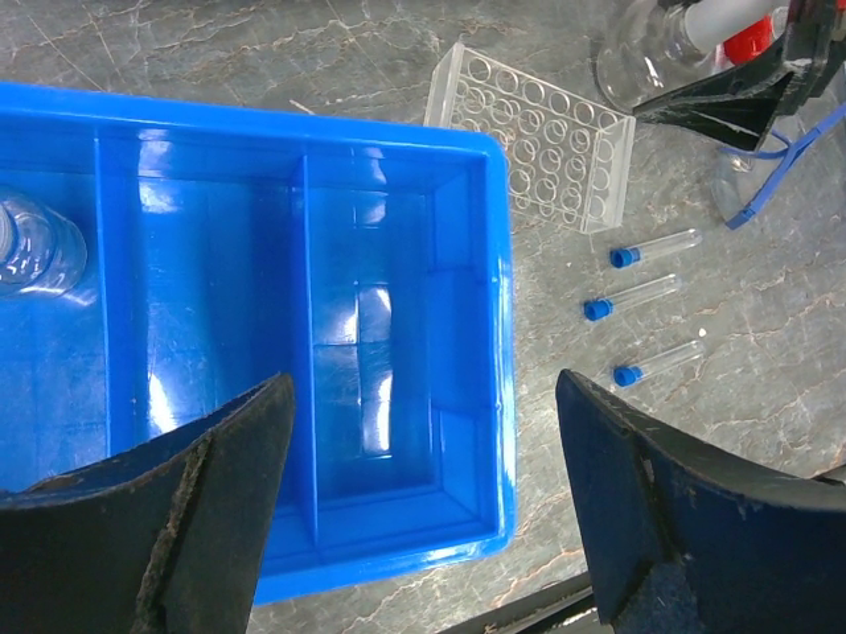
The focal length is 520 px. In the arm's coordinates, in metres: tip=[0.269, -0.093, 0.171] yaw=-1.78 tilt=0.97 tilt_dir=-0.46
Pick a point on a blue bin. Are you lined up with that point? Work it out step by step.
Blue bin: pixel (331, 251)
Where the gripper would land if lowered vertically: (331, 364)
Gap right in the image ≈ -0.002 m
Gap up in the image ≈ 0.065 m
Image right, in the arm's axes = (cos(yaw), sin(yaw)) = (cos(-1.78), sin(-1.78)) = (-0.208, -0.978)
Image up, in the arm's axes = (-sin(yaw), cos(yaw)) = (0.978, -0.208)
Move = gap right * image right + gap up * image up = -0.002 * (-0.208, -0.978) + 0.065 * (0.978, -0.208) = (0.064, -0.012) m
Goal = tip + move = (0.269, -0.093) + (0.064, -0.012) = (0.333, -0.105) m
Distance to move = sqrt(0.064^2 + (-0.012)^2) = 0.065 m
Lined up (within 0.02 m)? 0.065 >= 0.02, so no
